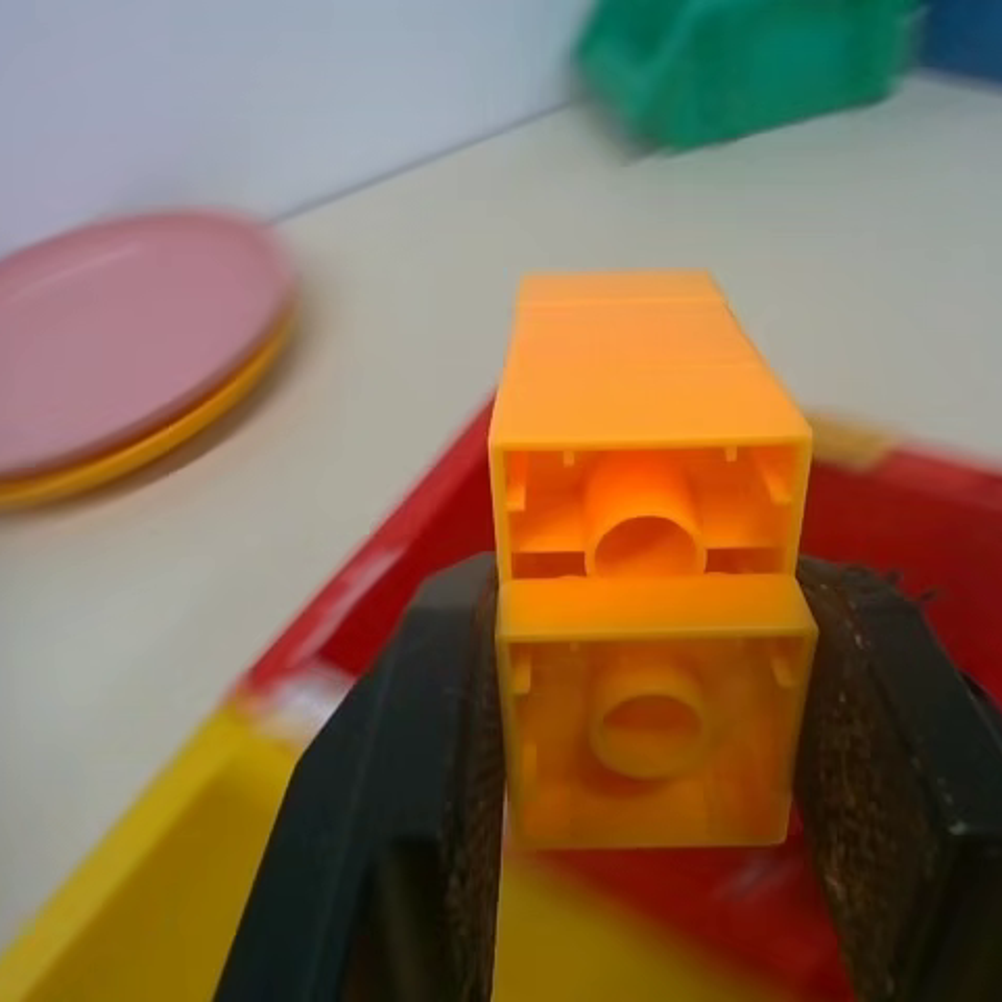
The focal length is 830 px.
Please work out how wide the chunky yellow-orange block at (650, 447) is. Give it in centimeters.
about 3.0 cm
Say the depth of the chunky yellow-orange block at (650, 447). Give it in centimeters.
about 8.2 cm
